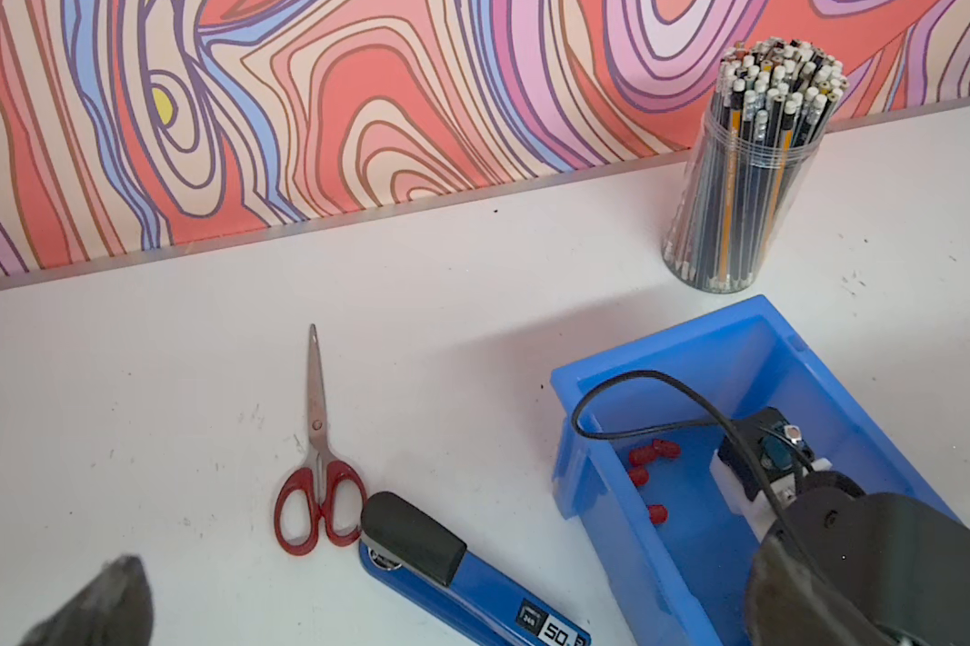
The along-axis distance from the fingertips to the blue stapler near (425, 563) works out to 17.0 cm.
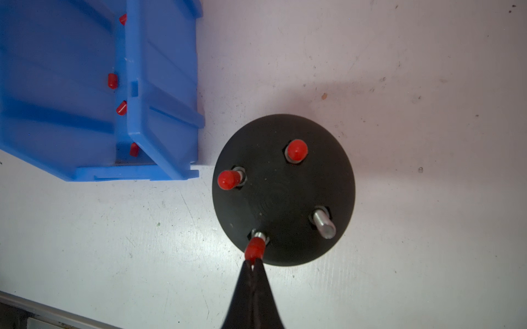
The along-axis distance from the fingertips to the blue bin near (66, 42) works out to 18.8 cm.
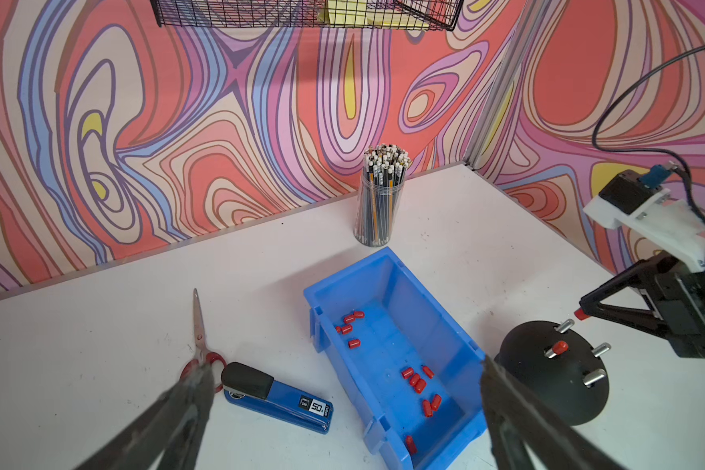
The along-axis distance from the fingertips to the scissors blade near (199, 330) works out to 25.0 cm.
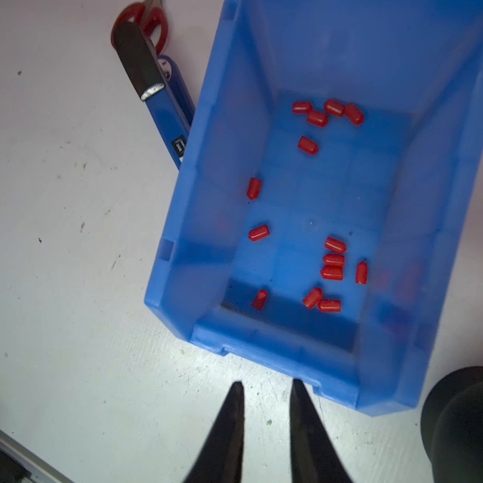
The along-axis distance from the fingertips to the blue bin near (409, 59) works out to 16.9 cm.
